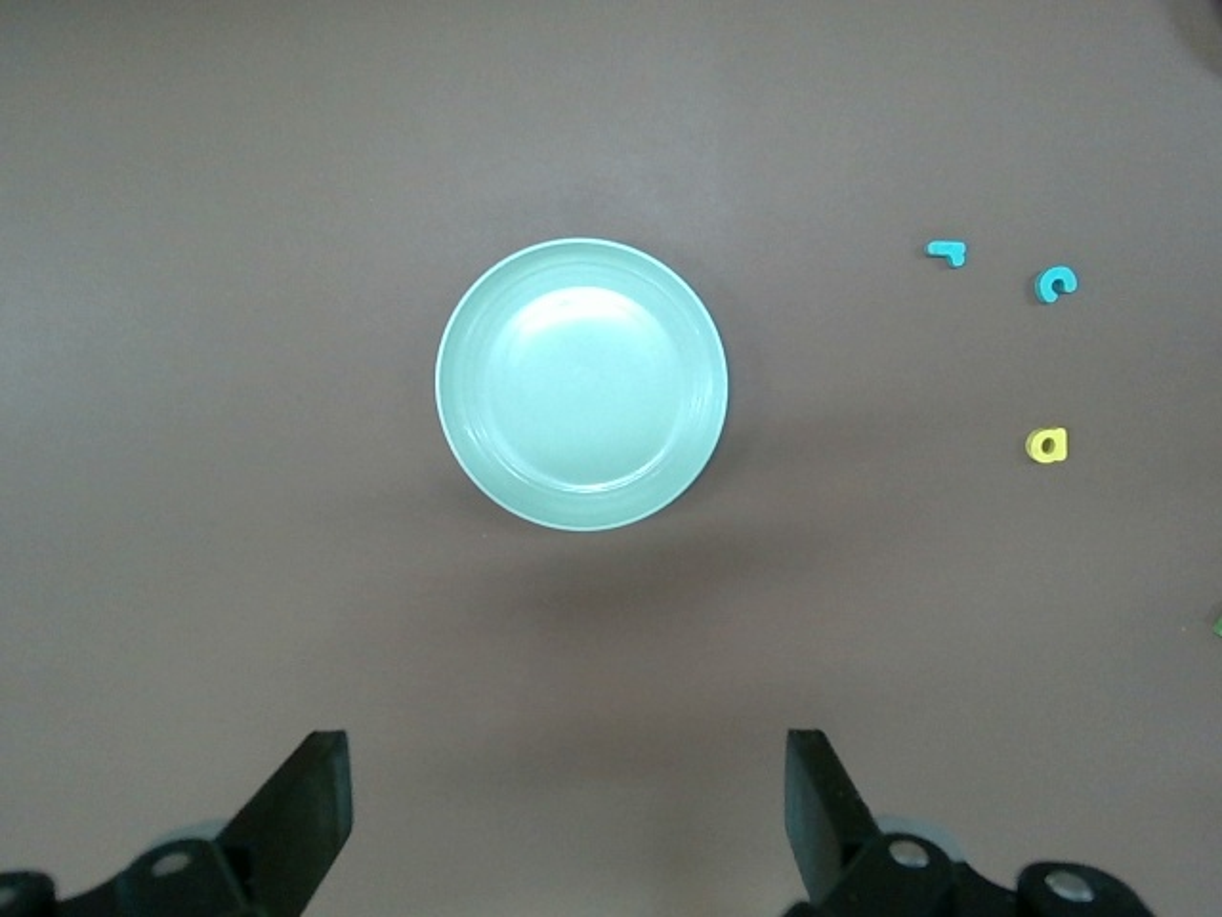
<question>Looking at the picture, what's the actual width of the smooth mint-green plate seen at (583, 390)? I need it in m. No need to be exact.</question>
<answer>0.20 m</answer>
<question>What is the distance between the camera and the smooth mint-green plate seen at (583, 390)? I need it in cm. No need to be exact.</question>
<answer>52 cm</answer>
